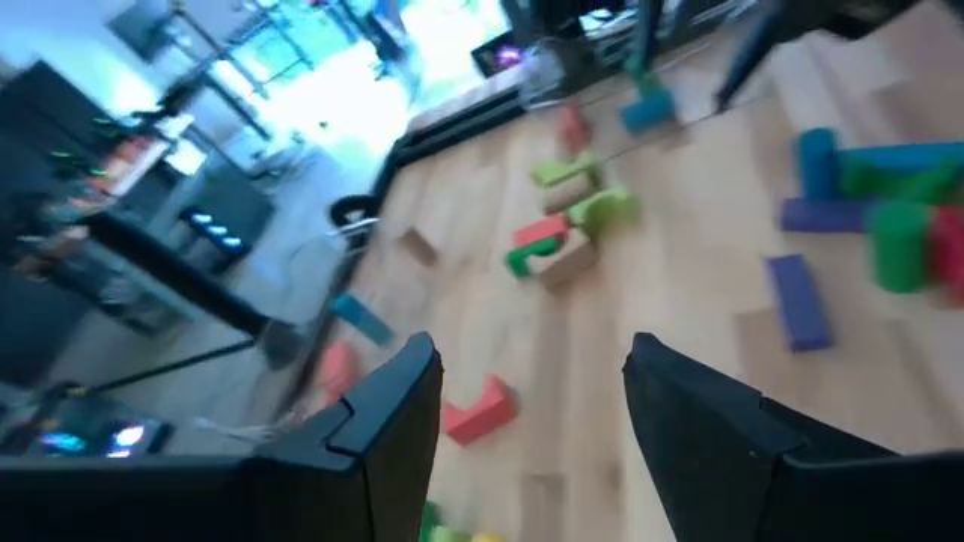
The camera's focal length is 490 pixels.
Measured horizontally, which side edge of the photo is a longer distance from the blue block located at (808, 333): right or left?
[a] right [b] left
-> b
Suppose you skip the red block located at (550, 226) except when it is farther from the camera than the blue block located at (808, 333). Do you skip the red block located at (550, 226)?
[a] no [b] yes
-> a
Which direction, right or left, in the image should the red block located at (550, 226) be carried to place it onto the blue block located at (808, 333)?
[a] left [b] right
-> b
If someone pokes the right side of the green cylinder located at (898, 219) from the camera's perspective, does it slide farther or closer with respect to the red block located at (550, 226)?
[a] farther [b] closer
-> b
